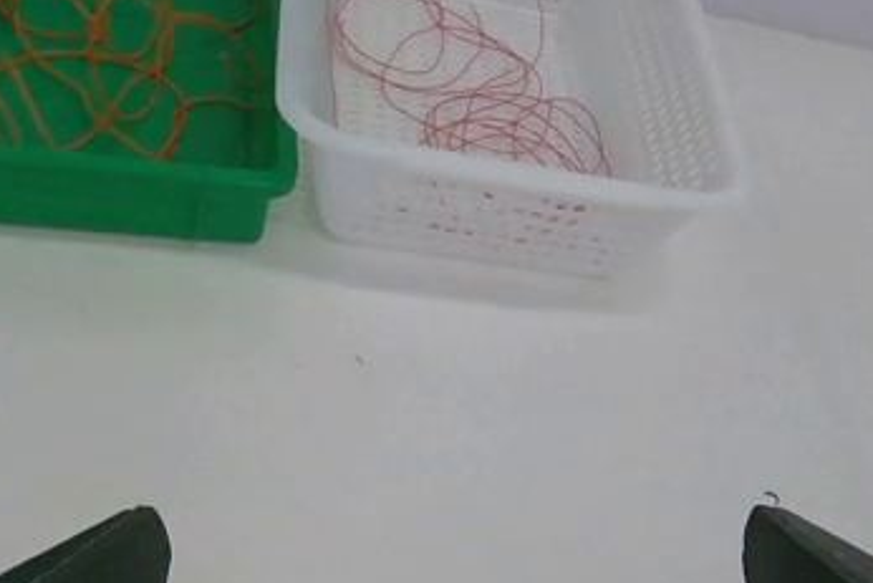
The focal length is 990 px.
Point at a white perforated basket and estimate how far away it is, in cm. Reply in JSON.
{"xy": [508, 215], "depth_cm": 53.1}
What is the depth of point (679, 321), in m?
0.62
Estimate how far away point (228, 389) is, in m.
0.51
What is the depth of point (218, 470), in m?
0.48
